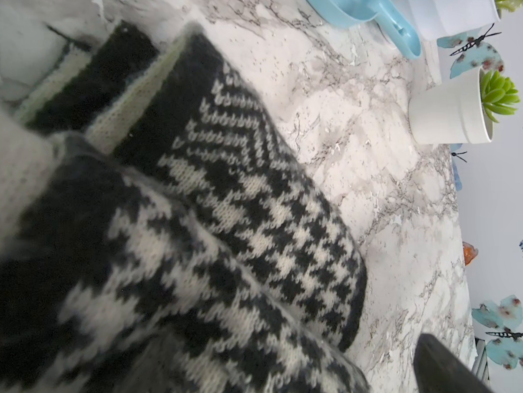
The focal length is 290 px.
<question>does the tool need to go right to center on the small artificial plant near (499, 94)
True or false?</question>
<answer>true</answer>
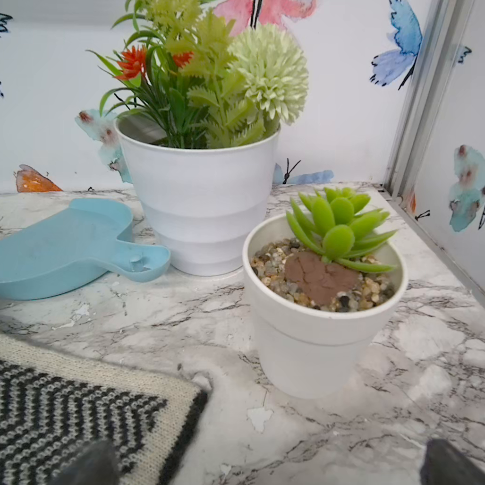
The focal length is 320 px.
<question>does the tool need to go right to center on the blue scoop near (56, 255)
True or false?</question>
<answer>false</answer>
